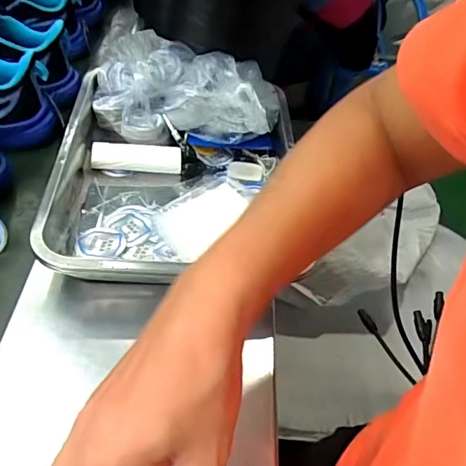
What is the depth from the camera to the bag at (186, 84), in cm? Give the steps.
Edge pixels: (96, 54), (273, 128)
Real span across the view ≈ 23.4 cm
Apparent span = sqrt((273 - 96)^2 + (128 - 54)^2) = 192 px
Focal length ≈ 480 px
Depth = focal length * real span / apparent span = 480 * 23.4 / 192 = 58.5 cm
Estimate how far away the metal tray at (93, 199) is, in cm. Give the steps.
Edge pixels: (59, 146), (290, 146)
Real span across the view ≈ 25.8 cm
Apparent span = 290 - 59 = 231 px
Depth = focal length * real span / apparent span = 480 * 25.8 / 231 = 53.6 cm
